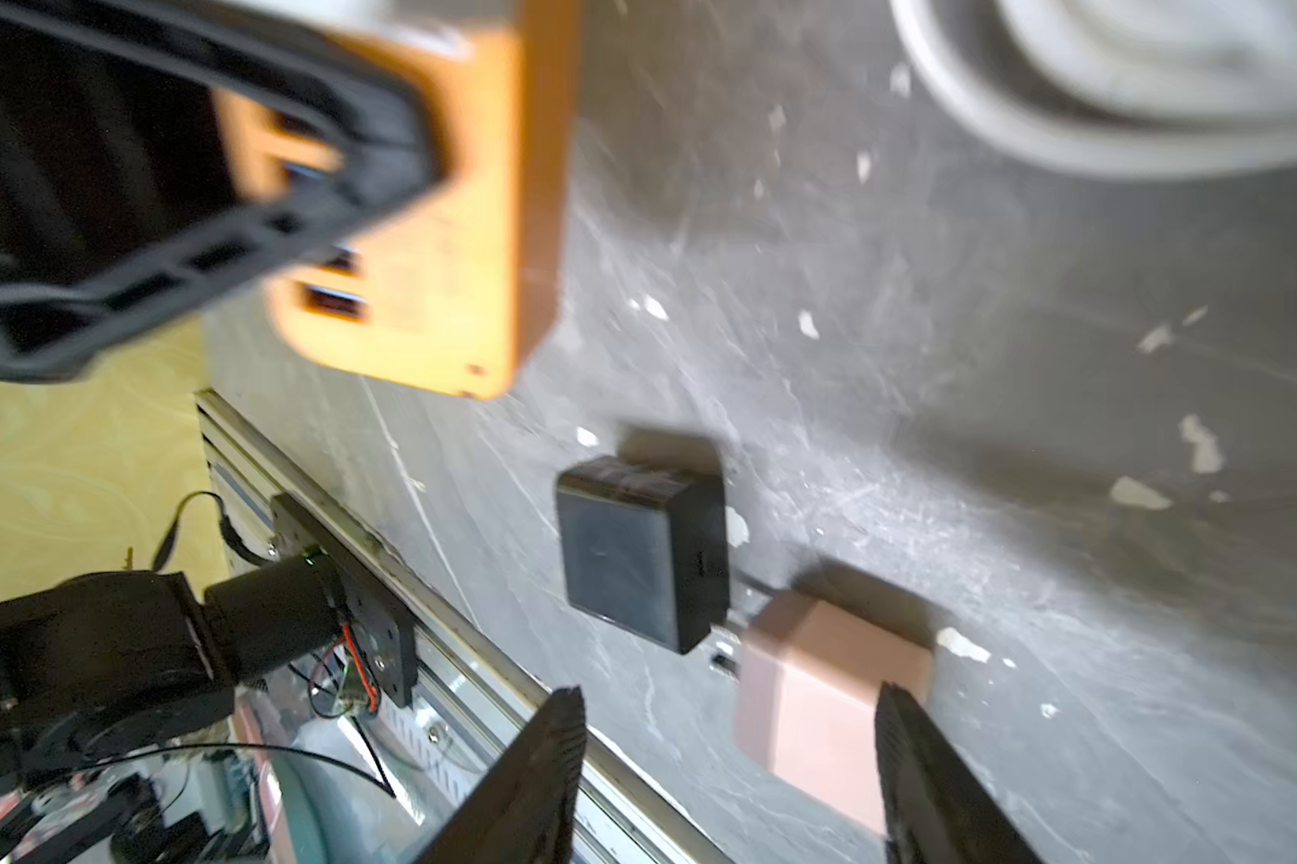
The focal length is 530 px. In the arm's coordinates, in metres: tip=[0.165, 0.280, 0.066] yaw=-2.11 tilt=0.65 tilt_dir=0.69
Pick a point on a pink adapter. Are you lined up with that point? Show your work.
Pink adapter: pixel (822, 701)
Where the gripper would land if it went straight down: (856, 561)
Offset right in the image: about 0.004 m
Offset up in the image: about -0.021 m
Image right, in the arm's axes = (cos(yaw), sin(yaw)) = (cos(-2.11), sin(-2.11)) = (-0.513, -0.858)
Image up, in the arm's axes = (-sin(yaw), cos(yaw)) = (0.858, -0.513)
Move = offset right * image right + offset up * image up = 0.004 * (-0.513, -0.858) + (-0.021) * (0.858, -0.513) = (-0.020, 0.007) m
New position = tip + move = (0.165, 0.280) + (-0.020, 0.007) = (0.145, 0.287) m
Length of the move = sqrt((-0.020)^2 + 0.007^2) = 0.021 m
Lined up (within 0.02 m)? 0.021 >= 0.02, so no
